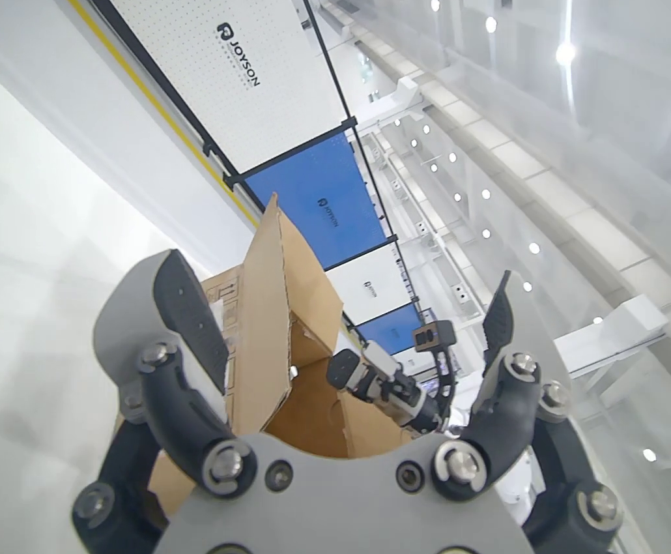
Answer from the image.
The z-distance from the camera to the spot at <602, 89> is 573 cm.
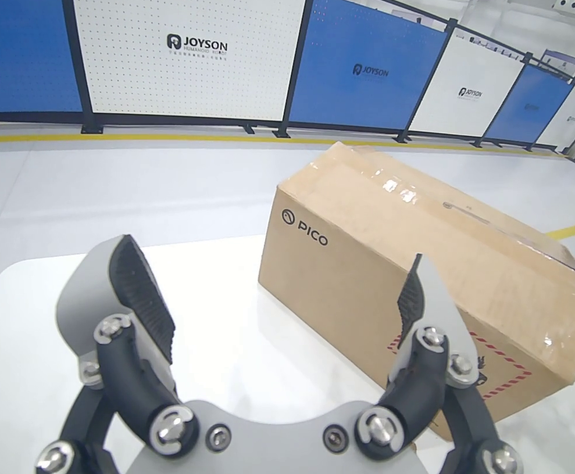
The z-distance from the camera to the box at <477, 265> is 25 cm.
